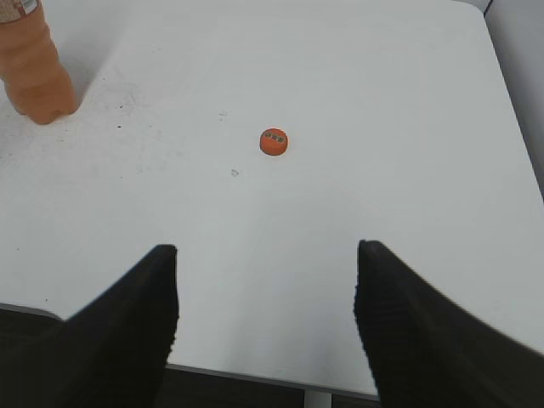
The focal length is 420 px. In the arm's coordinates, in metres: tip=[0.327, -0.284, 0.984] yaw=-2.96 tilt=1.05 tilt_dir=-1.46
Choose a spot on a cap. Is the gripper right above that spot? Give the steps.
Cap: pixel (274, 141)
Where the gripper would land: (229, 402)
Gap right in the image ≈ 0.034 m
Gap up in the image ≈ 0.236 m
Image right, in the arm's axes = (cos(yaw), sin(yaw)) = (cos(-2.96), sin(-2.96)) = (-0.984, -0.181)
Image up, in the arm's axes = (-sin(yaw), cos(yaw)) = (0.181, -0.984)
Move = gap right * image right + gap up * image up = 0.034 * (-0.984, -0.181) + 0.236 * (0.181, -0.984) = (0.009, -0.238) m
New position = tip + move = (0.327, -0.284) + (0.009, -0.238) = (0.336, -0.522) m
Distance to move = sqrt(0.009^2 + (-0.238)^2) = 0.238 m
Lined up (within 0.02 m)? 0.238 >= 0.02, so no
